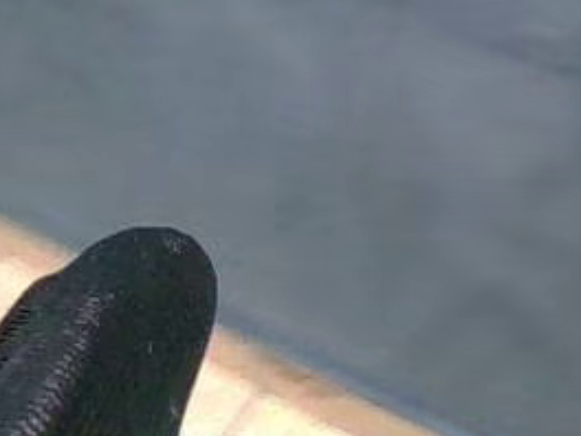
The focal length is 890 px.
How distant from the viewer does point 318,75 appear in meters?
0.513

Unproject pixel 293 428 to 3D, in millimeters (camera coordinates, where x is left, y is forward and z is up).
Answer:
(-5, 870, -199)

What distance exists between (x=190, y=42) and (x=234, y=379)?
433 millimetres

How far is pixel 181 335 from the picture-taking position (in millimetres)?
94

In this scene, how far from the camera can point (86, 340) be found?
7.4 centimetres

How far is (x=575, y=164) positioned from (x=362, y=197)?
0.170 m

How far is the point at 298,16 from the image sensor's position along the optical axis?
0.487 m

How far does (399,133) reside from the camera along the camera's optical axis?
1.669 feet

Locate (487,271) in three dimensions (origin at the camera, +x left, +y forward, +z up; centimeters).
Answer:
(-12.4, 56.0, -3.4)

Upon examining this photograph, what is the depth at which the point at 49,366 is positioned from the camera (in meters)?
0.071

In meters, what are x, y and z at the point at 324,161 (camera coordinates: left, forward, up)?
(-0.023, 0.576, 0.035)

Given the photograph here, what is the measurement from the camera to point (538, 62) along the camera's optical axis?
0.408 meters

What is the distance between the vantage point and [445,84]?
0.457 m

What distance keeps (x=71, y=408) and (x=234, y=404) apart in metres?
0.845

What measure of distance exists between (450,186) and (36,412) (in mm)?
464

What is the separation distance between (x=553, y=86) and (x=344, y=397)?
0.490 meters

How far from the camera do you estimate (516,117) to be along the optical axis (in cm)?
44.5

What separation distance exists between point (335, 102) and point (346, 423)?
0.415 meters
